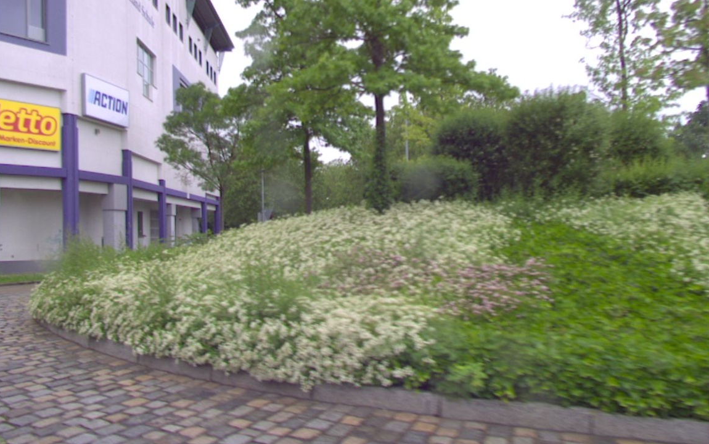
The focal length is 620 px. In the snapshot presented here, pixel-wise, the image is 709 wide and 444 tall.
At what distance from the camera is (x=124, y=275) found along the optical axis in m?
6.79

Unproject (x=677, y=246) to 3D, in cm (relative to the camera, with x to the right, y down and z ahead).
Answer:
(342, 24, 664)

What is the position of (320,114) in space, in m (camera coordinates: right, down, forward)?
(-0.76, -2.32, 13.57)

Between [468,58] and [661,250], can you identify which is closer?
[661,250]

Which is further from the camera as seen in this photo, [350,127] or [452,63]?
[350,127]

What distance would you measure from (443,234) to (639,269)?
206 cm

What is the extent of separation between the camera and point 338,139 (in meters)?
14.6

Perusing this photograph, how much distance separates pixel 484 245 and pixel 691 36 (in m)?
4.37

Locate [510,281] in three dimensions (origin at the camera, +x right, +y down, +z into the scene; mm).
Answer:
(1398, 516, 5585)

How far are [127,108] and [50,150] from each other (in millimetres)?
5732

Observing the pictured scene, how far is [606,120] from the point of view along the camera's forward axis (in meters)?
9.28

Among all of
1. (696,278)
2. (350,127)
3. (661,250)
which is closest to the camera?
(696,278)

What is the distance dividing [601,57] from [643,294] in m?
14.5

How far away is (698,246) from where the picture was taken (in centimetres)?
653

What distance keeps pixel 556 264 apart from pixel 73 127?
85.7ft

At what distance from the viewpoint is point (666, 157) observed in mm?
11351

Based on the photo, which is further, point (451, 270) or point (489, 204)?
point (489, 204)

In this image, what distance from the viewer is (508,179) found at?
31.9 ft

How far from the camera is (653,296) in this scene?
5432mm

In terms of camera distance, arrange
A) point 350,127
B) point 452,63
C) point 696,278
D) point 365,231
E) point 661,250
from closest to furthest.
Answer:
point 696,278
point 661,250
point 365,231
point 452,63
point 350,127

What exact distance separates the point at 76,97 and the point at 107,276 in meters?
23.6

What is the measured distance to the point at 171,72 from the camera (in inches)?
1623

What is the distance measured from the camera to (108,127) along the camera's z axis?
30558 mm
